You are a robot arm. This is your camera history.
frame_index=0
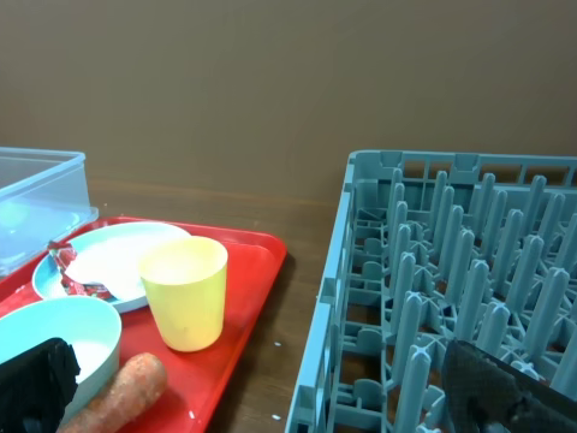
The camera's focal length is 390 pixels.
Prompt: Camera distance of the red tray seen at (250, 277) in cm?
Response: 44.5 centimeters

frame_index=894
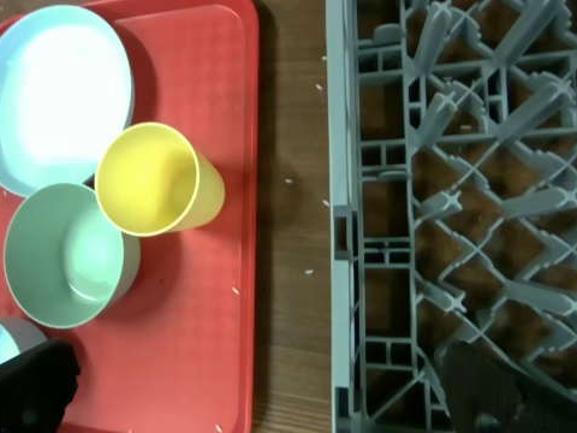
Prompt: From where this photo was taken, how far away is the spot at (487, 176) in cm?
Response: 28.9 centimeters

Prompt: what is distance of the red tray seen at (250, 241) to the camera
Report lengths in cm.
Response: 30.7 centimeters

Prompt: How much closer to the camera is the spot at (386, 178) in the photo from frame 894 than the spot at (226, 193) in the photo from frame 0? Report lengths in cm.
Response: 38.8 centimeters

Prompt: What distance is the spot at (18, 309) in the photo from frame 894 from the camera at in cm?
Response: 36.0 centimeters

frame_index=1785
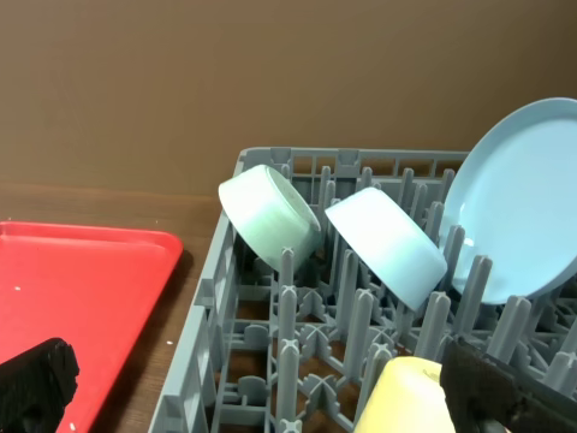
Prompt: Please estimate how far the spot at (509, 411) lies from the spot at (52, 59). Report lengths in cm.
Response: 67.5 centimeters

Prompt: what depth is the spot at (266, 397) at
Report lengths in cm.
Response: 28.3 centimeters

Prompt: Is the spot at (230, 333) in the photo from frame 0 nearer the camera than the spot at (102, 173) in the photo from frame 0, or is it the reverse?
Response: the spot at (230, 333) in the photo from frame 0

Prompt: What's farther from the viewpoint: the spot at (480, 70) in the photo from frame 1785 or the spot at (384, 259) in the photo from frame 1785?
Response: the spot at (480, 70) in the photo from frame 1785

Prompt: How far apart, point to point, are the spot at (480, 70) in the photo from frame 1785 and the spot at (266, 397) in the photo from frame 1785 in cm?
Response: 48.5 centimeters

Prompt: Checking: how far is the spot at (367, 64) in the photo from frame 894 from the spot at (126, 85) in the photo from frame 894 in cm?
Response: 20.7 centimeters

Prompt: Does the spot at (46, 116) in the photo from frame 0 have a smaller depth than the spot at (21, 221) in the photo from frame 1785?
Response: no

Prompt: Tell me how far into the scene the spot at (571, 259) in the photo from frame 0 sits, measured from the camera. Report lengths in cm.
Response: 39.1 centimeters

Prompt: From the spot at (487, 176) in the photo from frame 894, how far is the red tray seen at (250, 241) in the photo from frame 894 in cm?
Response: 17.9 centimeters

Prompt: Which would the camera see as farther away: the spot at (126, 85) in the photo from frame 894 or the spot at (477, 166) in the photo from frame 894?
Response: the spot at (126, 85) in the photo from frame 894

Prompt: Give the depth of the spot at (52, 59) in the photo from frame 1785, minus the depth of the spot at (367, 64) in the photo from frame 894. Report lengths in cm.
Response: 25.0 centimeters

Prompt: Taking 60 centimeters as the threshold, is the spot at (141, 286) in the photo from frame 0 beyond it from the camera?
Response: no

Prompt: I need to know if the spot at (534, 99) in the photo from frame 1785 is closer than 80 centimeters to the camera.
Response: yes

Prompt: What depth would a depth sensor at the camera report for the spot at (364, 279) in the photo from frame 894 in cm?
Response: 29.8 centimeters

